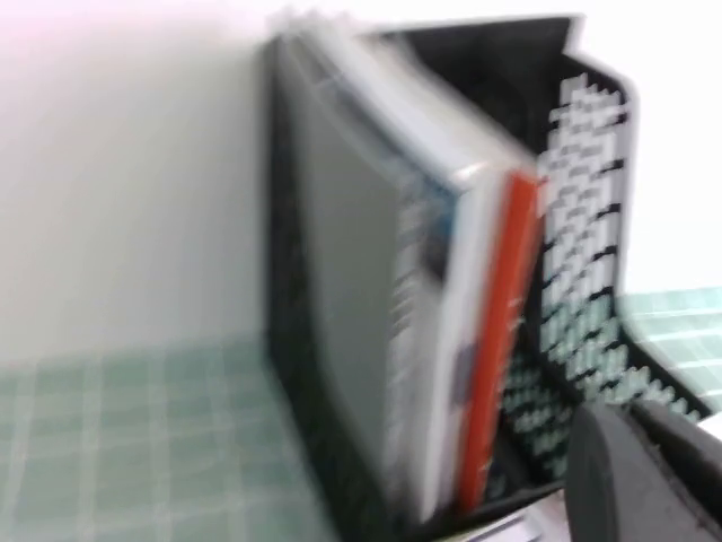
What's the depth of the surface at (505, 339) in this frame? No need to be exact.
Maybe 33 centimetres.
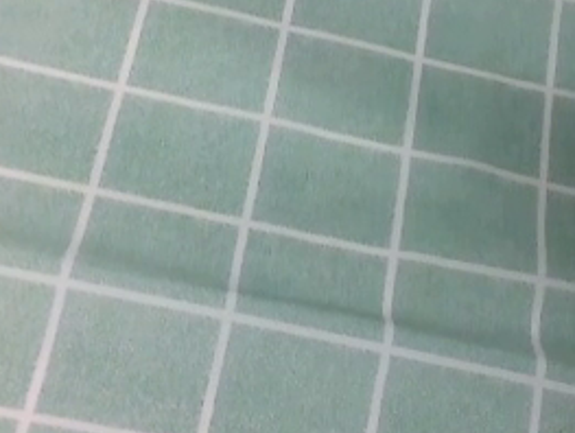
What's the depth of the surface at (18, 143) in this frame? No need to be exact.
Maybe 43 centimetres.
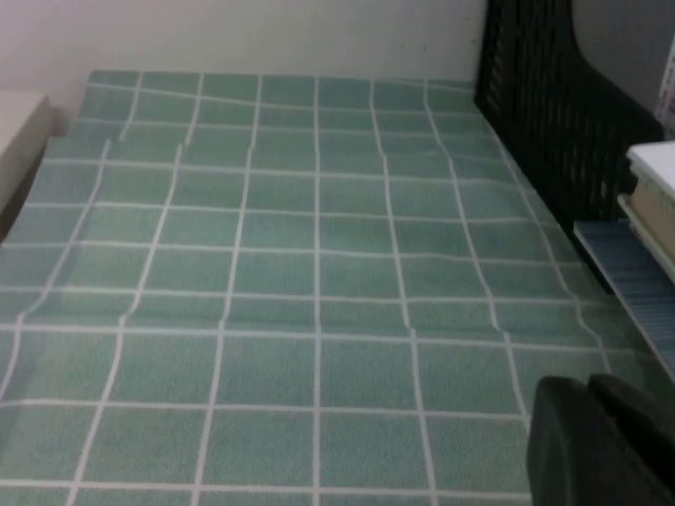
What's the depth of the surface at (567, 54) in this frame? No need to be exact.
Maybe 41 centimetres.
